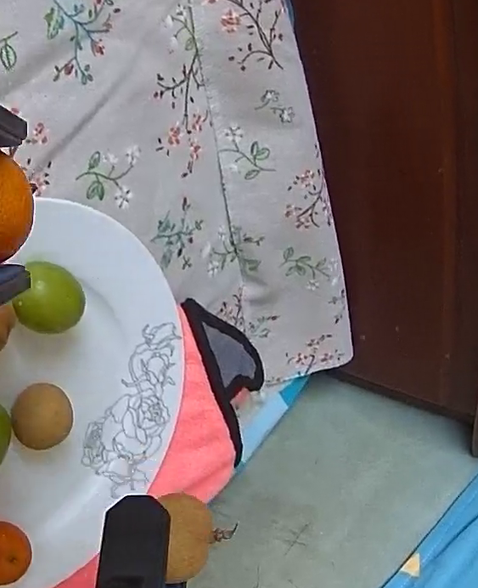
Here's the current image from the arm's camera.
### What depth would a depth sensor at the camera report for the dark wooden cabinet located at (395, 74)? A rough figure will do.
32 centimetres

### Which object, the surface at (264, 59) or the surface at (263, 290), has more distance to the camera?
the surface at (263, 290)

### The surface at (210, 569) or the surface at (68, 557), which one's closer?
the surface at (68, 557)

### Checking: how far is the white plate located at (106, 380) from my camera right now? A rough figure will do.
31 centimetres

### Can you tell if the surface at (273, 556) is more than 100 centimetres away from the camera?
no

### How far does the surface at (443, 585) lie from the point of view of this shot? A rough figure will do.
39 centimetres

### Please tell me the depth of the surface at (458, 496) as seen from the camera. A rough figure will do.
45 centimetres

